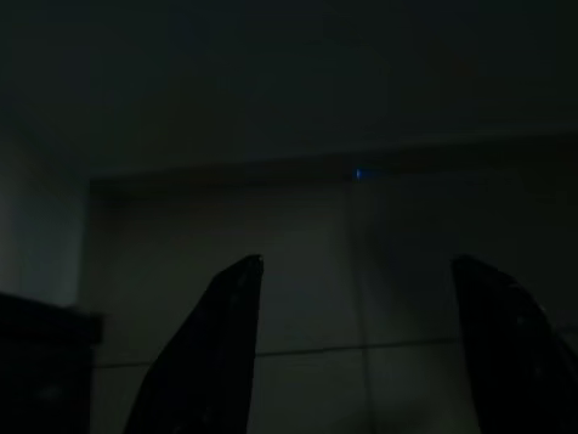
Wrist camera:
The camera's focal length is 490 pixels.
Query: Verify: the spot at pixel 219,355 has smaller depth from the camera than the spot at pixel 166,180.
Result: Yes
Query: Verify: the spot at pixel 15,291 has smaller depth from the camera than the spot at pixel 132,207.
Result: Yes
Query: Quick one: depth of the spot at pixel 329,199?
Result: I'd estimate 0.795 m.
Query: Let me check the distance from the spot at pixel 15,291 to the spot at pixel 61,285.
Result: 0.102 m or so.
